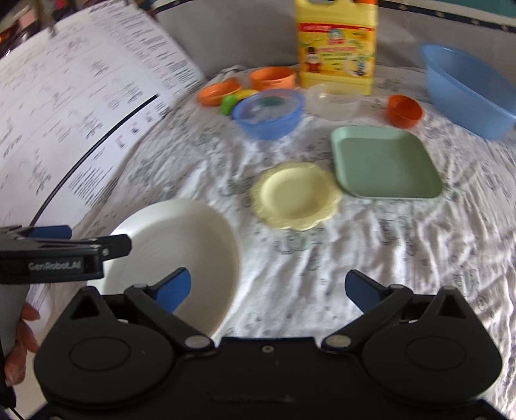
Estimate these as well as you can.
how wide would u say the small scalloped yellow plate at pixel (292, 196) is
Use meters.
The real width of the small scalloped yellow plate at pixel (292, 196) is roughly 0.099 meters.
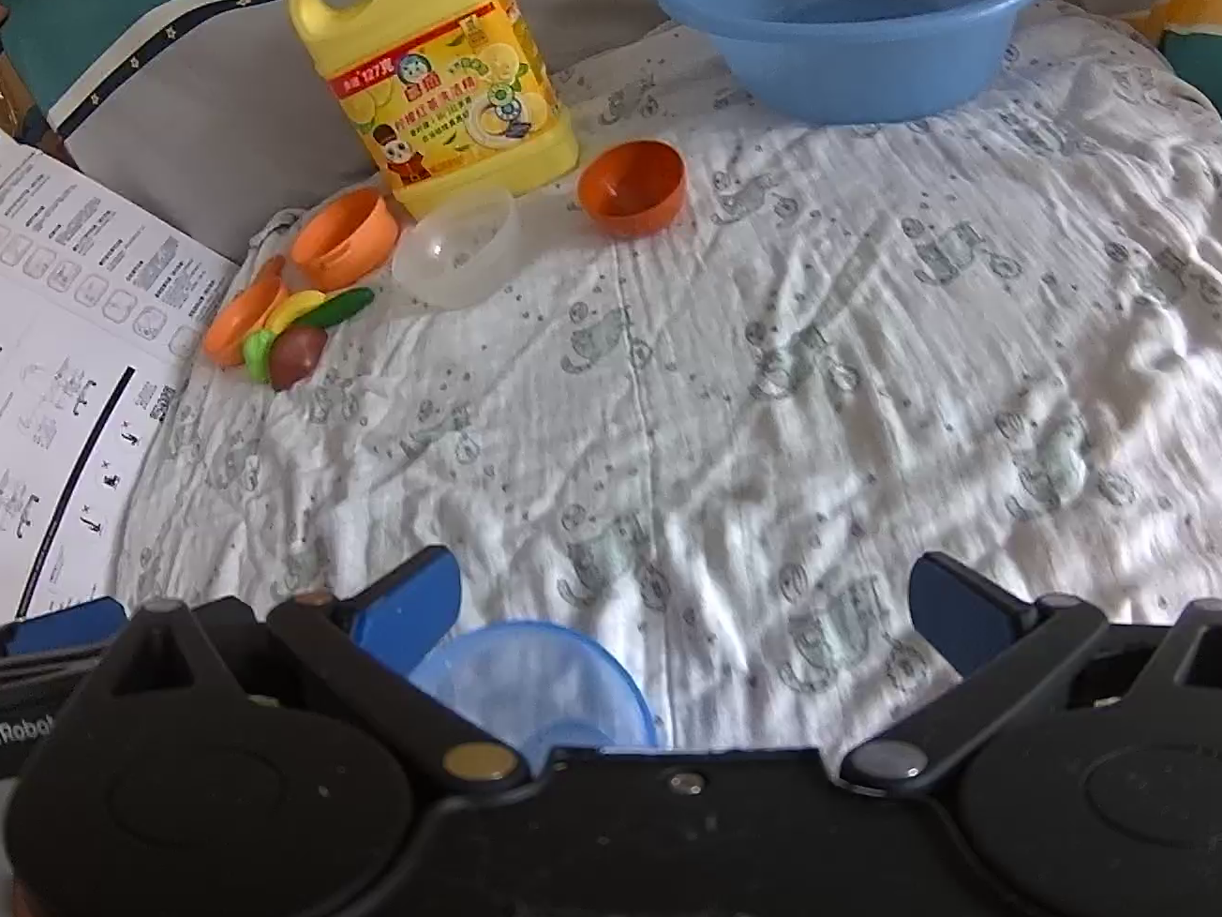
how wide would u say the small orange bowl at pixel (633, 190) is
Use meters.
The real width of the small orange bowl at pixel (633, 190) is roughly 0.065 meters.
